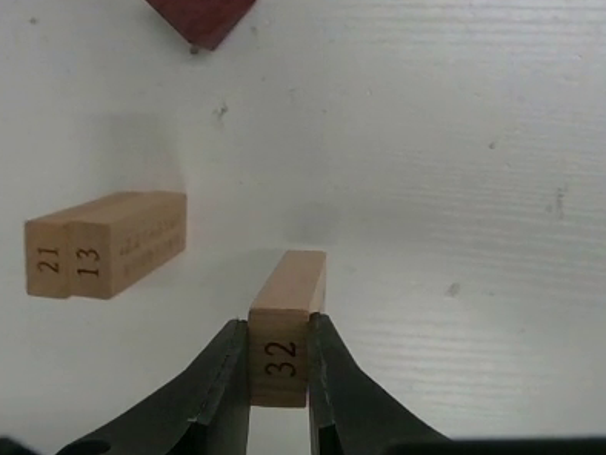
Looking through the camera, the point at (474, 85) is about 0.235 meters away.
Looking through the camera, the point at (11, 357) is about 0.285 meters away.
The direct distance between the point at (325, 57) and the point at (474, 85) works out to 0.059 meters.
In camera coordinates, the point at (325, 57) has a depth of 0.241 meters.
The Euclidean distance from the point at (105, 19) to the point at (11, 357) measures 0.162 meters.
